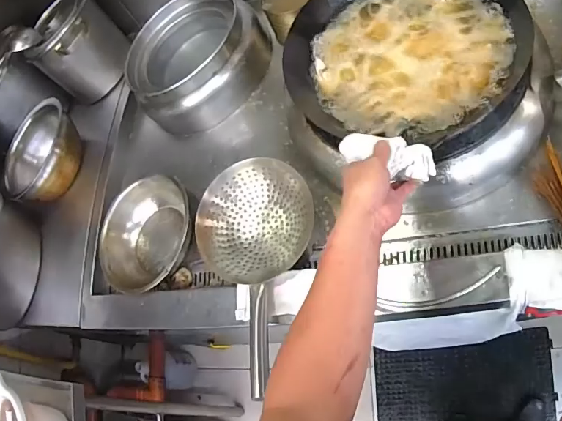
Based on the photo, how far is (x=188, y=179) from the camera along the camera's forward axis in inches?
41.83

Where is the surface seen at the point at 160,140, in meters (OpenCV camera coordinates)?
(-0.333, -0.180, 1.178)

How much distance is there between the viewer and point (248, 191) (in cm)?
90.6

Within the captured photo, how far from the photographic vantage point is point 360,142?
0.604m

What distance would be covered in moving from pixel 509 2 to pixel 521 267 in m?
0.483

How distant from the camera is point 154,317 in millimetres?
897

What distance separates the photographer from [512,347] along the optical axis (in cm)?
122.3

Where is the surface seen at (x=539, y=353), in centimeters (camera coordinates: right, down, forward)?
(79.5, 46.7, 120.7)

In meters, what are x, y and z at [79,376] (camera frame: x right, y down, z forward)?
(-0.902, 0.657, 1.679)

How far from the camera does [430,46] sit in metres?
0.726

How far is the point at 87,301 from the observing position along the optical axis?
102.1 cm

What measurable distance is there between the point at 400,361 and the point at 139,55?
1.243 metres

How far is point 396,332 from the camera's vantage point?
0.777 meters

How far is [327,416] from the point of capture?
39.2 centimetres

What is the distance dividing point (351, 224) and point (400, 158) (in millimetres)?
146

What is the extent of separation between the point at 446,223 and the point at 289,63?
16.59 inches

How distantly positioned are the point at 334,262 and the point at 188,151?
2.493 ft

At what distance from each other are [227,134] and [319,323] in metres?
0.747
